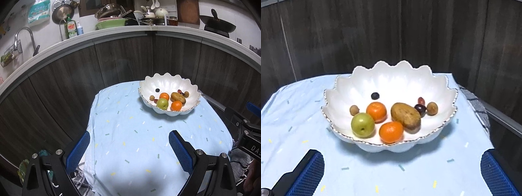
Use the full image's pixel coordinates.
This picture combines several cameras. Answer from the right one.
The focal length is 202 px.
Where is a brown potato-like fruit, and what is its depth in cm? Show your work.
Position in the image: (406, 116)
Endpoints: (392, 105), (420, 128)
Size in pixels = sqrt((420 - 392)**2 + (128 - 105)**2) = 36 px
Real size ~ 7.5 cm
Distance from the camera = focal length * real size / size in pixels = 202 * 7.5 / 36 = 42.1 cm
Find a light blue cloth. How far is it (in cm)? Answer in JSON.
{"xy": [393, 195], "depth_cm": 29.6}
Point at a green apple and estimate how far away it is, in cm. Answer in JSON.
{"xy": [362, 125], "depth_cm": 37.5}
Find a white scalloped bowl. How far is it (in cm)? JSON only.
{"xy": [393, 77], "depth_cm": 52.7}
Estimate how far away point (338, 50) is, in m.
0.68
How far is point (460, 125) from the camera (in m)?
0.42
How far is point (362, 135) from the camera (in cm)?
38.2
